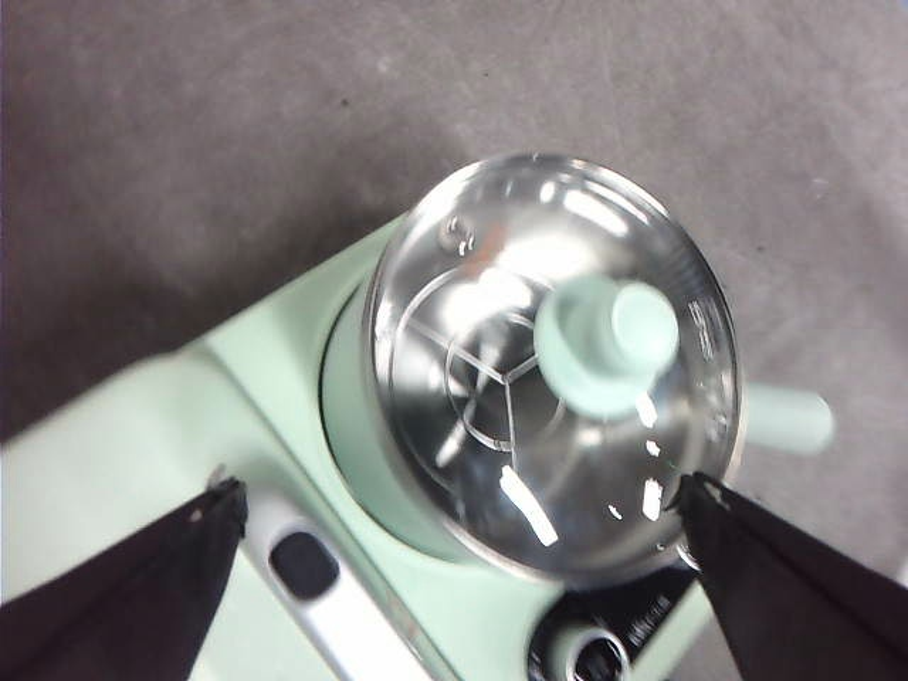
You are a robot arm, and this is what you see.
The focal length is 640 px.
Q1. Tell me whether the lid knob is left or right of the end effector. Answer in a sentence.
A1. For the lid knob, it's right.

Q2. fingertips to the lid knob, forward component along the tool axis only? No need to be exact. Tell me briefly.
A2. 84 millimetres along the approach axis.

